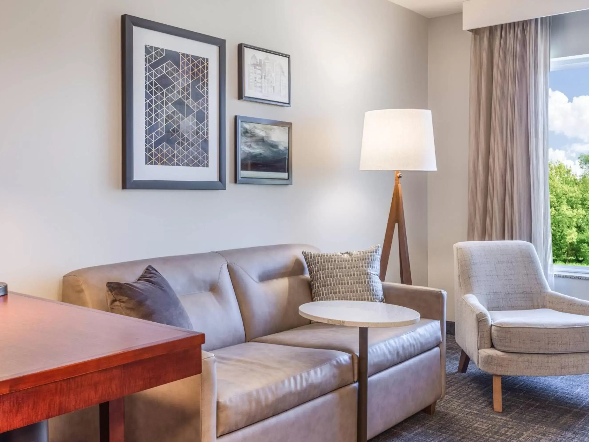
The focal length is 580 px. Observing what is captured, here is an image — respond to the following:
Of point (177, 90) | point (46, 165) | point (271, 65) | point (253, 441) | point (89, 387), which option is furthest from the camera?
point (271, 65)

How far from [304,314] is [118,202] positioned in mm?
1003

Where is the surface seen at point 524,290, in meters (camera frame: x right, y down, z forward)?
(1.45, 0.43, 3.68)

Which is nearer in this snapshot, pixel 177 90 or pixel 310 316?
pixel 310 316

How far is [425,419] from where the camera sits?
2987mm

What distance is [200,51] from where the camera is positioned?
301 cm

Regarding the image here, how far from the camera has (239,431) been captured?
196cm

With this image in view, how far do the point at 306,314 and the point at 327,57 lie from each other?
2.05 metres

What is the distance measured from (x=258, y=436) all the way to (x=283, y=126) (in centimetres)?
200

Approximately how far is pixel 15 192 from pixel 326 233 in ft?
6.84

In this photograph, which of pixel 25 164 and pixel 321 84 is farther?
pixel 321 84

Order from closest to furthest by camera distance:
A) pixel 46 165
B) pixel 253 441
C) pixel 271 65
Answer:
pixel 253 441 → pixel 46 165 → pixel 271 65

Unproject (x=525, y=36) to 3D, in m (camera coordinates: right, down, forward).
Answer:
(1.66, -1.32, 4.20)

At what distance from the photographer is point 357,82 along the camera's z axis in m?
4.14

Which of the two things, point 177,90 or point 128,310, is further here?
point 177,90

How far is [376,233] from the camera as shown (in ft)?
14.4

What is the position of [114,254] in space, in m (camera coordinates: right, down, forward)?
(-0.82, 0.16, 2.67)

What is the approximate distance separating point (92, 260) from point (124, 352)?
1.40 metres

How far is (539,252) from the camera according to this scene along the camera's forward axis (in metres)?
4.18

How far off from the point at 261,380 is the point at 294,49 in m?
2.22

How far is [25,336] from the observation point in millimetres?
1429

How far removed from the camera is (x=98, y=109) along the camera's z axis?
2.60m

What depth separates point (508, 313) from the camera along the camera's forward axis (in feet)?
11.4
